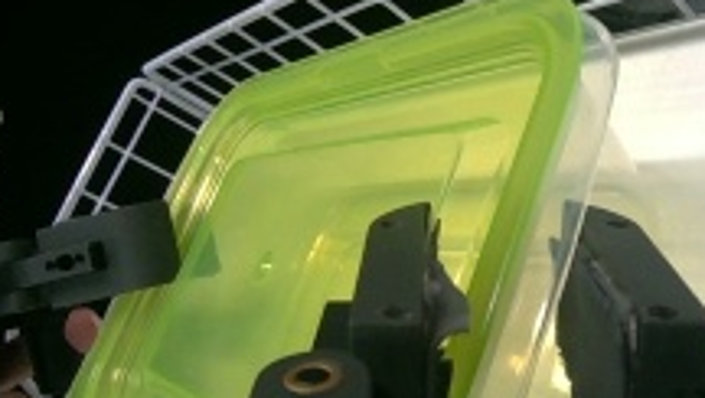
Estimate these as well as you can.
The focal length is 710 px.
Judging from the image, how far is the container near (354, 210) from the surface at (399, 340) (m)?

About 0.112 meters

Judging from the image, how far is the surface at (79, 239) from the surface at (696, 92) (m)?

About 0.163 meters

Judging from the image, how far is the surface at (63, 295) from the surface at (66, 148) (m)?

About 0.972 meters

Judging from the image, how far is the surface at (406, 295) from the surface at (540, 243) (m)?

About 0.022 meters

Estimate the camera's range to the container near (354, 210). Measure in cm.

About 18.4 centimeters

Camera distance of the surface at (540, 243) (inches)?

About 3.5 inches

